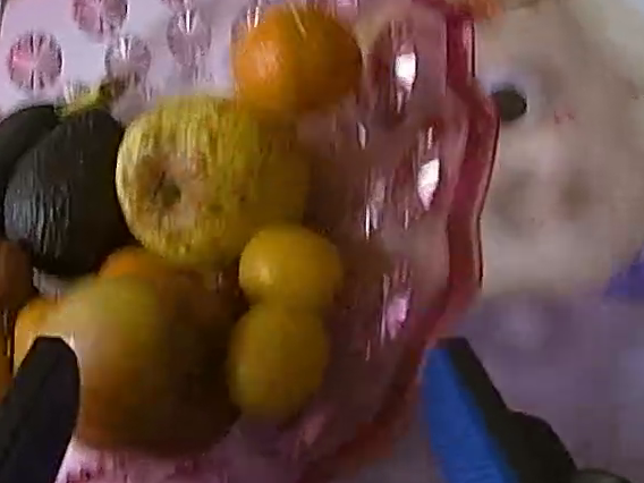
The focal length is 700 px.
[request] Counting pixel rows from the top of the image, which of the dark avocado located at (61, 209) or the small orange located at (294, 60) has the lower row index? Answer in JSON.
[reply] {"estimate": "the small orange"}
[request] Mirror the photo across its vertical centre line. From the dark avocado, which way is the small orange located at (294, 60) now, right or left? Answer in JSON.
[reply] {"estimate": "left"}
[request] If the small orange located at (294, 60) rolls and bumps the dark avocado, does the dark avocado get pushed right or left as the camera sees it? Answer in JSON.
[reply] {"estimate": "left"}
